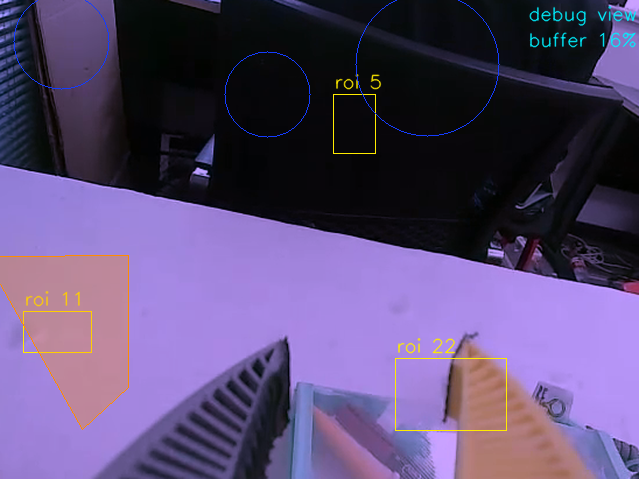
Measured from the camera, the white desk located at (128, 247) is forty-two centimetres away.
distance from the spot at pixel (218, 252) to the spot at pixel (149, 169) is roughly one hundred seven centimetres
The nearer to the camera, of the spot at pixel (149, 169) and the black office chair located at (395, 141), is the black office chair located at (395, 141).
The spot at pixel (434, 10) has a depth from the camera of sixty-two centimetres.
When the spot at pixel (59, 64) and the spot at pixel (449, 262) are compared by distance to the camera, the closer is the spot at pixel (449, 262).
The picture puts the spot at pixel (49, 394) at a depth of twenty-nine centimetres.
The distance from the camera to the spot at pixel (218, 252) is forty-four centimetres.
